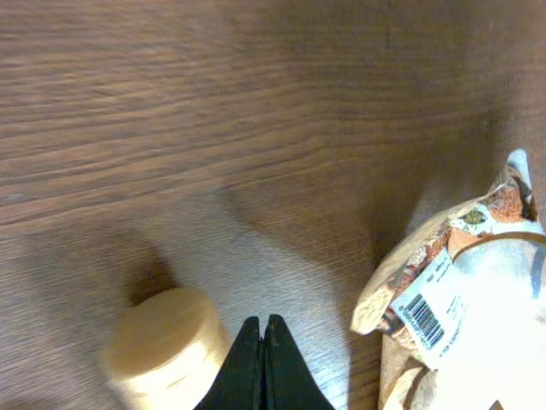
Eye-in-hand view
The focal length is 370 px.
Q1. Is the surface at (370,247) or is the surface at (38,131) the farther one from the camera?
A) the surface at (38,131) B) the surface at (370,247)
A1. B

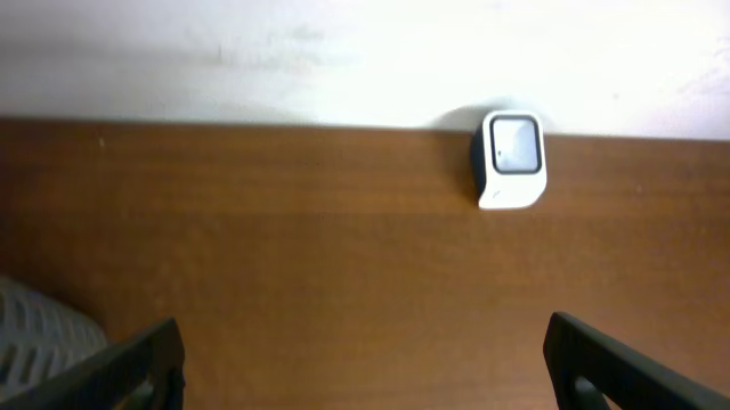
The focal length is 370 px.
Q2. Is the surface at (144,186) or is the surface at (651,145) the farther one from the camera?
A) the surface at (651,145) B) the surface at (144,186)
A2. A

